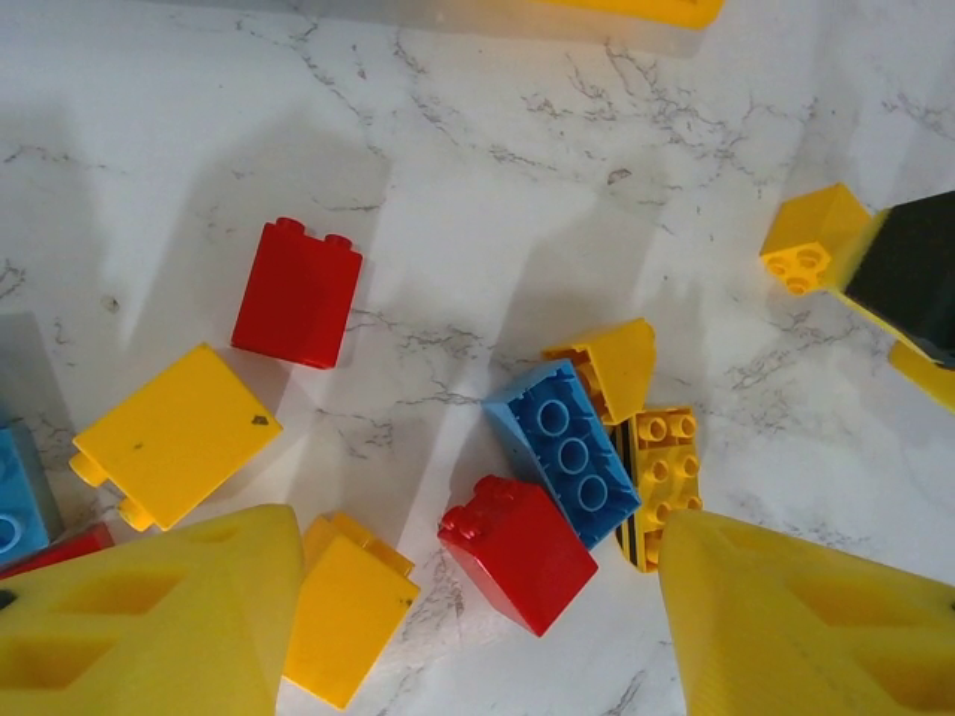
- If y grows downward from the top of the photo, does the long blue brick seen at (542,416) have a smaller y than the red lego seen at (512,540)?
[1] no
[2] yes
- 2
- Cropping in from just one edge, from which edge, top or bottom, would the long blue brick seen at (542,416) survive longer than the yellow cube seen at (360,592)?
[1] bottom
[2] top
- 1
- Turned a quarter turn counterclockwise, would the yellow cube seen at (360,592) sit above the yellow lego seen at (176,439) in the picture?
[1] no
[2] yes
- 2
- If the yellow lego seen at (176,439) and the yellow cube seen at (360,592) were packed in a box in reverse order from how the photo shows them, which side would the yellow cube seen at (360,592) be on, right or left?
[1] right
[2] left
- 2
